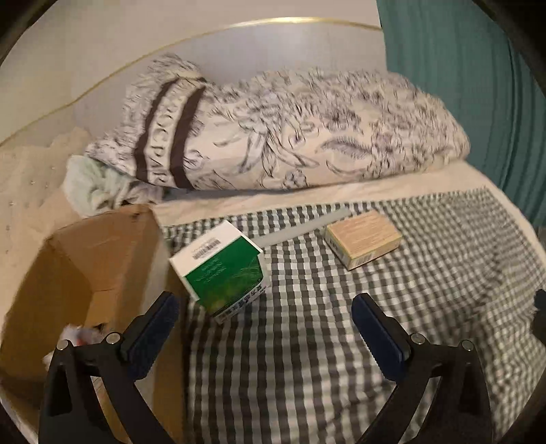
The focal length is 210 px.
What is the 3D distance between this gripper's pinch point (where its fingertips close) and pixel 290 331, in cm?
13.0

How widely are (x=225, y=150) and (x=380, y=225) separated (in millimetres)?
310

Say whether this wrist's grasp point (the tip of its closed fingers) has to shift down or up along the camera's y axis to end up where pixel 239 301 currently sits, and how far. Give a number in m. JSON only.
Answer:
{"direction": "down", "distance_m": 0.048}

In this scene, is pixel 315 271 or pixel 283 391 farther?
pixel 315 271

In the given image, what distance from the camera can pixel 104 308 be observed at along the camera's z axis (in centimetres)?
27.0

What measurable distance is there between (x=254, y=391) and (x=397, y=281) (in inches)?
9.23

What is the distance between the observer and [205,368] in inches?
8.02

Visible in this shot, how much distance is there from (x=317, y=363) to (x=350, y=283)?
0.120m

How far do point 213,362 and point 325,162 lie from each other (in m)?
0.400

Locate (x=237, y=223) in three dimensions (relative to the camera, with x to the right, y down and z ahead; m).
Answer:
(-0.051, -0.020, 0.388)

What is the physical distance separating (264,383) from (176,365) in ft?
0.327

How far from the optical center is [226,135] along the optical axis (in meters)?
0.377

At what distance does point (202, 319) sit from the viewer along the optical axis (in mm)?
260

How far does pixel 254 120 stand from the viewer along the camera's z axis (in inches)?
15.10

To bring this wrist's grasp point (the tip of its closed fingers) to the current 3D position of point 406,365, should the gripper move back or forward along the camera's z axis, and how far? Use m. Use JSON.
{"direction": "back", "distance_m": 0.078}

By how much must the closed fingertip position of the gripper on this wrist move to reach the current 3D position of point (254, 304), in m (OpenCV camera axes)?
(-0.014, 0.059, 0.138)

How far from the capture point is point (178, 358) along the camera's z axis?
0.201 metres

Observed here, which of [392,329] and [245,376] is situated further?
[245,376]

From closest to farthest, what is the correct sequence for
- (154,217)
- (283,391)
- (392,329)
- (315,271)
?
(392,329)
(283,391)
(154,217)
(315,271)

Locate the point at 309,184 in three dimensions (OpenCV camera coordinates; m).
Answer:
(0.093, -0.106, 0.432)

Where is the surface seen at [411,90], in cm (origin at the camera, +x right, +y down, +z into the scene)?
(51.8, -50.8, 47.2)

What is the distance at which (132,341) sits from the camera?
0.062 meters

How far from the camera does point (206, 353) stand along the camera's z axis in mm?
219

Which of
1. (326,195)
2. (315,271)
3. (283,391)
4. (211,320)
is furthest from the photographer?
(326,195)

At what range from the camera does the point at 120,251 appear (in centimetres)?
25.0

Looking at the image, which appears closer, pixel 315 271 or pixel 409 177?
pixel 315 271

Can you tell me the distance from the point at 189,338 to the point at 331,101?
1.844ft
